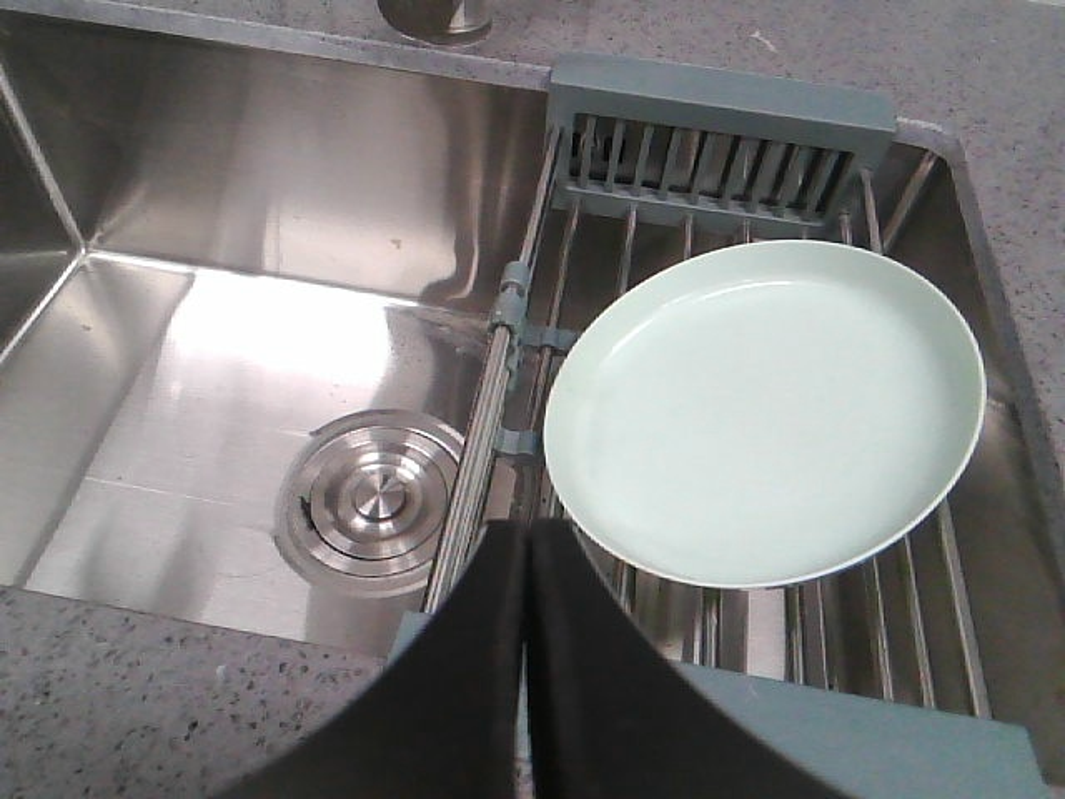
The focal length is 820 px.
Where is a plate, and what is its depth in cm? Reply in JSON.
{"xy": [766, 418], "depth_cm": 37.3}
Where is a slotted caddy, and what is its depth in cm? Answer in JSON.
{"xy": [716, 92], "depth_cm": 46.9}
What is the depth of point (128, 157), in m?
0.574
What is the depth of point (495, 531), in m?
0.111
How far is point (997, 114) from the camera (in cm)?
47.6
